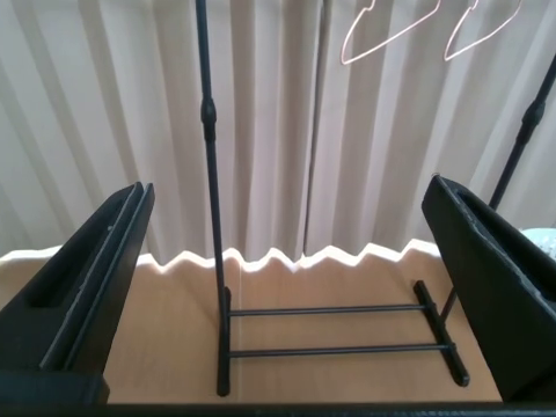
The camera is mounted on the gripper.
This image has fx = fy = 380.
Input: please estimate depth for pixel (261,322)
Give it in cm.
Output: 136.0 cm
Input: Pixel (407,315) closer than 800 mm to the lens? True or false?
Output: false
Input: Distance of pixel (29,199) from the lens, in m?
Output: 1.370 m
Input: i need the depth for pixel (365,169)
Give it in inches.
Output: 53.4 in
